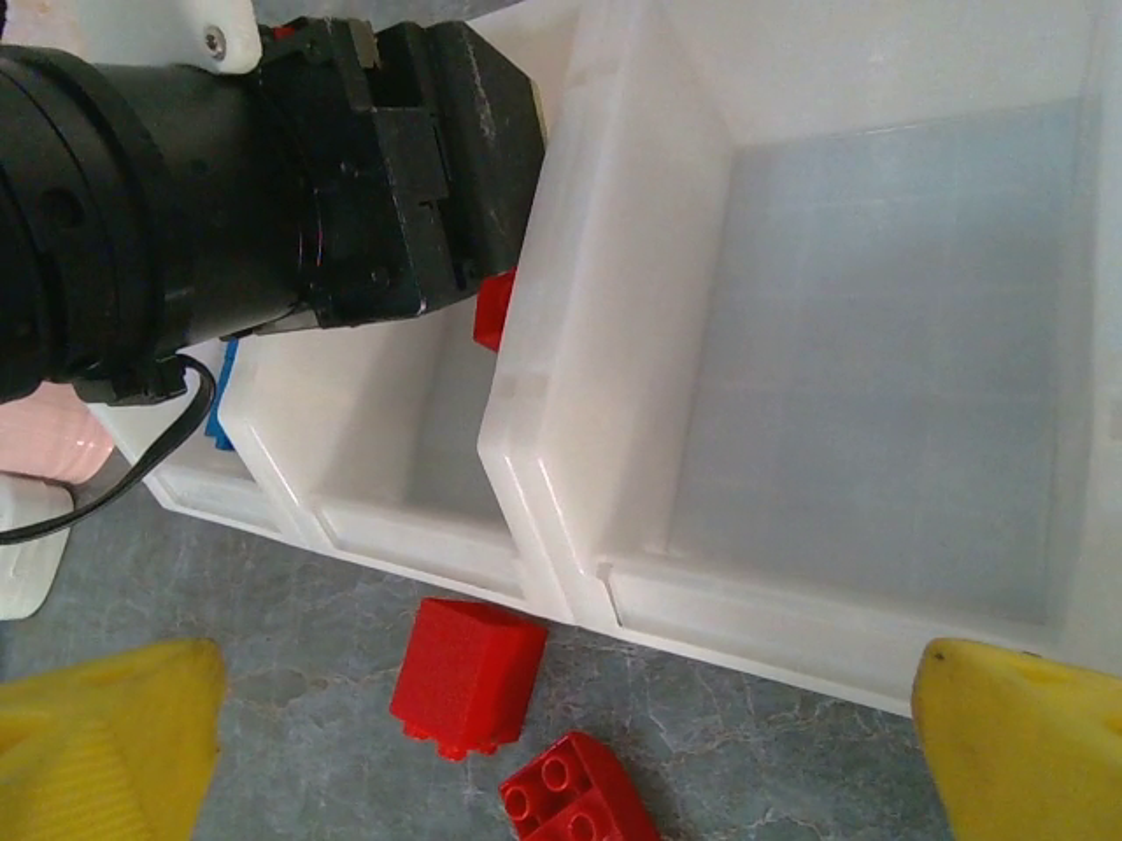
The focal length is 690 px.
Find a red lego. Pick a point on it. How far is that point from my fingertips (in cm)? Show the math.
Where the fingertips would meet: pixel (570, 672), depth: about 9.3 cm
Red lego: pixel (474, 657), depth: about 21.0 cm
Ahead = object depth - fingertip depth = 21.0 - 9.3 = 11.7 cm
Right of the fingertips: about -2.9 cm
Down from the fingertips: about 3.9 cm
Distance = sqrt(ahead^2 + right^2 + down^2) = sqrt(11.7^2 + (-2.9)^2 + 3.9^2) = 12.7 cm
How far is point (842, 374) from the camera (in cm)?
20.4
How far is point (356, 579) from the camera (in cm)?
29.0
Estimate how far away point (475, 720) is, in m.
0.208
